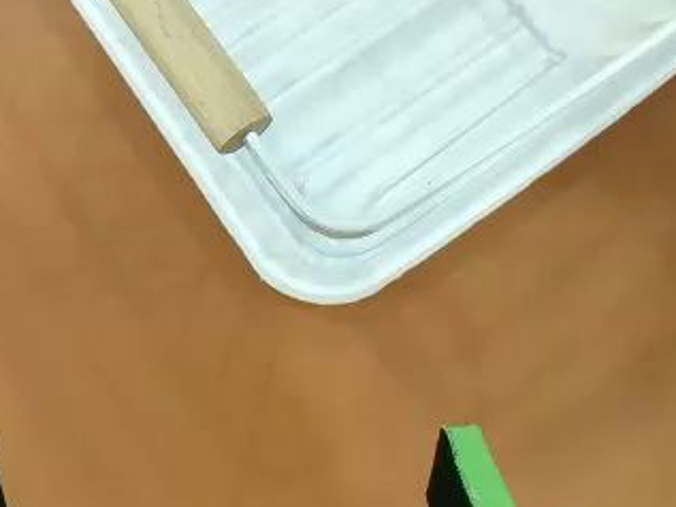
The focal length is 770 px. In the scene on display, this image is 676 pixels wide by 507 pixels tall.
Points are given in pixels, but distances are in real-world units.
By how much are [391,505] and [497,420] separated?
0.169 feet

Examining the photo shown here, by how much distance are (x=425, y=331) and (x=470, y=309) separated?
0.02 meters

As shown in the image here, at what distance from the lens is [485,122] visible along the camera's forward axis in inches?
11.62

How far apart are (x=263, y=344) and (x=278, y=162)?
6.8 centimetres

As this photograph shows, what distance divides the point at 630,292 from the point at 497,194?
0.07m

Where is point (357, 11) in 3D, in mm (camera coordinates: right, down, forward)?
(9, -95, 296)

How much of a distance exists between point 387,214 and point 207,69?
0.467ft

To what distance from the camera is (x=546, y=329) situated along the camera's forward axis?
0.960 feet

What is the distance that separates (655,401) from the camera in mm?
293

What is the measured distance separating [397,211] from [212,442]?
0.363ft

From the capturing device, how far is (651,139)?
11.87 inches

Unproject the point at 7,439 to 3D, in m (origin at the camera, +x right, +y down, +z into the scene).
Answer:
(-0.128, 0.075, 0.279)

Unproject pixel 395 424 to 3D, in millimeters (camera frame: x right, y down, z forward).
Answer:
(23, 64, 287)

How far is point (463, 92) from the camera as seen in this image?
0.30 meters

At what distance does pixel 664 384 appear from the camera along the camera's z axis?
294 millimetres

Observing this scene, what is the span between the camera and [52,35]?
29.3 centimetres

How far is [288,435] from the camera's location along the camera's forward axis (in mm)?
284

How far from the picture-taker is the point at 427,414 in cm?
28.8
